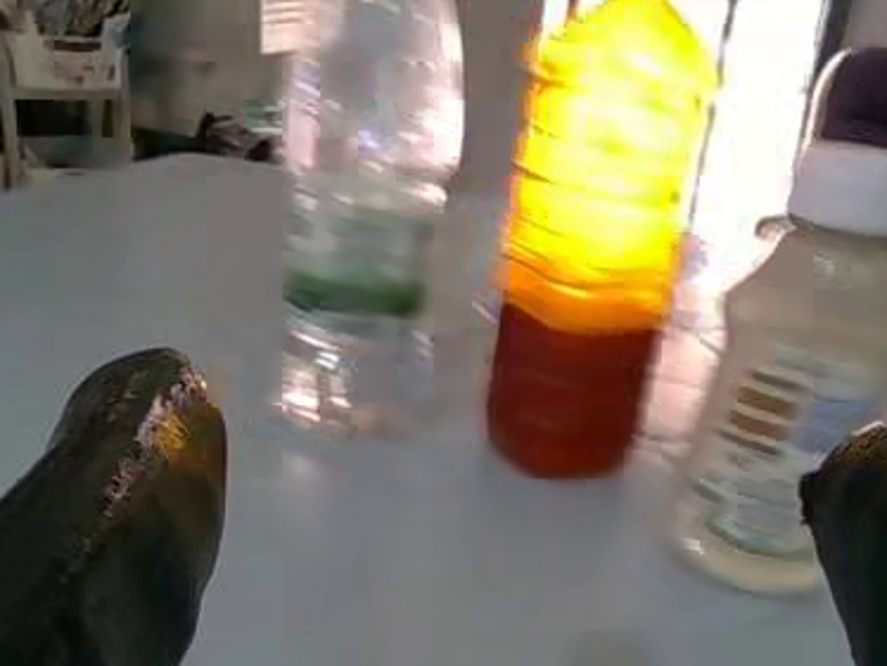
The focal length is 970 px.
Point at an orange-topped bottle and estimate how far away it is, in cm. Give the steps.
Position in the image: (627, 79)
Opposite edges: (515, 178), (684, 205)
Size in pixels = √((684 − 515)² + (205 − 178)²) = 171 px
Physical size ≈ 5.9 cm
Distance from the camera = focal length × physical size / size in pixels = 970 × 5.9 / 171 = 33.5 cm
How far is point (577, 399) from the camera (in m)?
0.347
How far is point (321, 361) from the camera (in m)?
0.369
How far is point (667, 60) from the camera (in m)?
0.305
